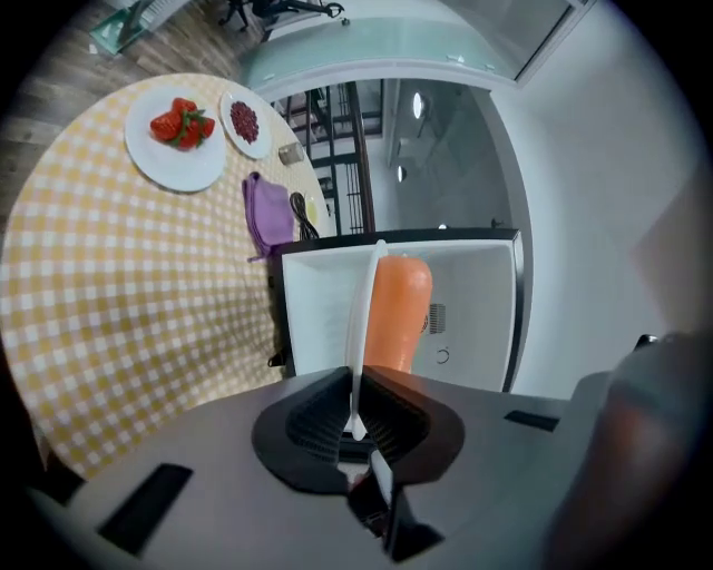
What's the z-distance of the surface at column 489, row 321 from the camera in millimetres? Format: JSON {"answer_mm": 267}
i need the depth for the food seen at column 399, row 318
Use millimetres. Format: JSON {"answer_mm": 108}
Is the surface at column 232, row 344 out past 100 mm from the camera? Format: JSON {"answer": true}
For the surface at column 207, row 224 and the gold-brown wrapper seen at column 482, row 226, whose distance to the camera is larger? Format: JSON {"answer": null}
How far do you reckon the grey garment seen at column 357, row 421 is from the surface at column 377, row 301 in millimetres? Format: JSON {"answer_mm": null}
